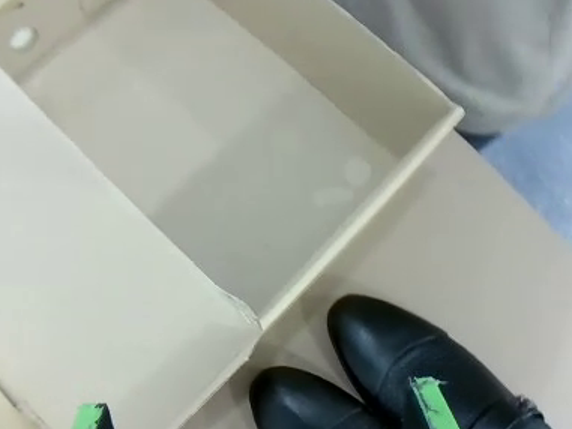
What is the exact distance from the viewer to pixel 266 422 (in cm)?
38.3

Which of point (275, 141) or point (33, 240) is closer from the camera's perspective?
point (33, 240)

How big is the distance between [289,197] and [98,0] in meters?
0.264

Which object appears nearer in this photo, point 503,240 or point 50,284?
point 50,284

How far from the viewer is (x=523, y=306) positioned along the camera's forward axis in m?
0.464

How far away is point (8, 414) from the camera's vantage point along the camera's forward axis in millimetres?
374

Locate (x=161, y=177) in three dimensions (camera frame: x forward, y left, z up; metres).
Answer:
(0.457, 0.106, 0.032)

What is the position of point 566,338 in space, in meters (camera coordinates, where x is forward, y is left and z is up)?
(0.461, -0.266, -0.115)

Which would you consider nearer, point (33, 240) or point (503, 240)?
point (33, 240)

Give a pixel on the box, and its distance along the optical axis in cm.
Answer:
(361,221), 34.3 cm

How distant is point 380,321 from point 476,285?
11.4cm

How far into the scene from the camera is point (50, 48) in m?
0.472

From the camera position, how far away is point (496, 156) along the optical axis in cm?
153.8

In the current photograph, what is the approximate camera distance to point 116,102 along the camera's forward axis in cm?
47.2

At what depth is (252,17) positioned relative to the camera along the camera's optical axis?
482mm

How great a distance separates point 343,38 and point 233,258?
198 millimetres

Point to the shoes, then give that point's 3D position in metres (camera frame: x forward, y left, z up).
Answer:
(383, 410), at (0.386, -0.074, -0.145)

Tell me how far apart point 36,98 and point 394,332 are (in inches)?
14.80

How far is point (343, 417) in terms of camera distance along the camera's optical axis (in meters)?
0.376
